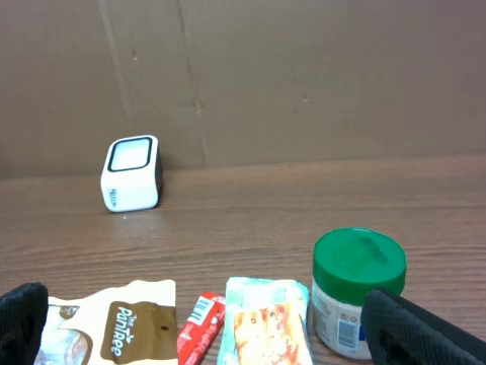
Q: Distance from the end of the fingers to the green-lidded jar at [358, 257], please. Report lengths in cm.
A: 19.3
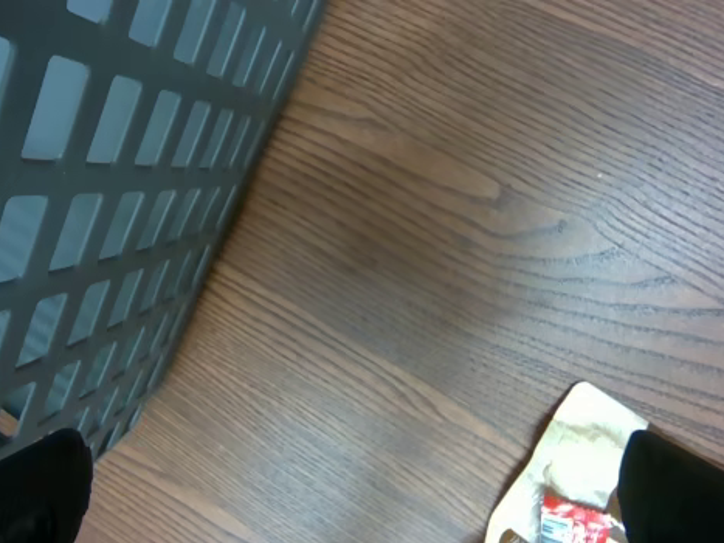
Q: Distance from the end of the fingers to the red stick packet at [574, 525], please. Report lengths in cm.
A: 26.4
